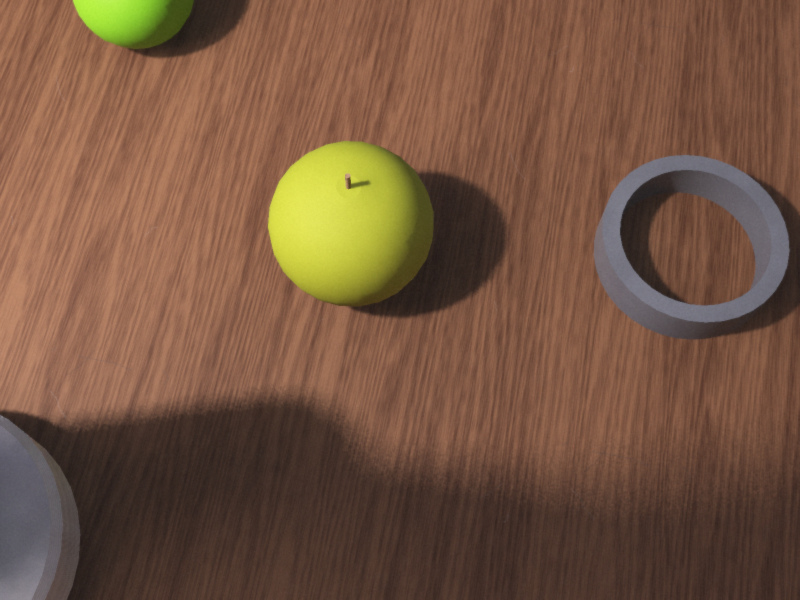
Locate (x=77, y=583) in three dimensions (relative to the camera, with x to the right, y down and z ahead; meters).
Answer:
(-0.148, 0.130, 0.462)

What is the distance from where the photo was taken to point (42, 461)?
1.481 feet

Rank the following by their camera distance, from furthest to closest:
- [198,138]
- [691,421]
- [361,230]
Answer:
[198,138]
[691,421]
[361,230]

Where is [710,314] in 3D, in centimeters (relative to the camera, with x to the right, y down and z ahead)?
(15.1, 0.7, 49.1)

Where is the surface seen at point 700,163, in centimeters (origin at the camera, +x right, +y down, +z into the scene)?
(15.6, -7.1, 52.3)

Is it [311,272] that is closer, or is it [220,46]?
[311,272]

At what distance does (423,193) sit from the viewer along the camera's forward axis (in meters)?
0.479

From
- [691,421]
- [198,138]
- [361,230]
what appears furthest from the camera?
[198,138]

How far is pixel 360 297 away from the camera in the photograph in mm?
476

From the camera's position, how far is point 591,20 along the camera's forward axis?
0.587 m

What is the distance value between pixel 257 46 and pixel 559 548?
323mm

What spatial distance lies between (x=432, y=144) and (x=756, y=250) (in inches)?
7.12

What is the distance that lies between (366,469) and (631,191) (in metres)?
0.195

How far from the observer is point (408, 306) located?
51.7 centimetres

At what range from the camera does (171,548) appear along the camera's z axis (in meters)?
0.469

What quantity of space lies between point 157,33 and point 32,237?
0.129 m

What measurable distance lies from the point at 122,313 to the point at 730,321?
0.304m

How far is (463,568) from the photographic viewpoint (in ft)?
1.530

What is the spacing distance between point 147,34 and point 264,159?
92 millimetres

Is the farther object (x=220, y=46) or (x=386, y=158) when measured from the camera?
(x=220, y=46)

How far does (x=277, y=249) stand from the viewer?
0.478 m

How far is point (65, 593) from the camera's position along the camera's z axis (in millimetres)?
452

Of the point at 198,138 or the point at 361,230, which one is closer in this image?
the point at 361,230
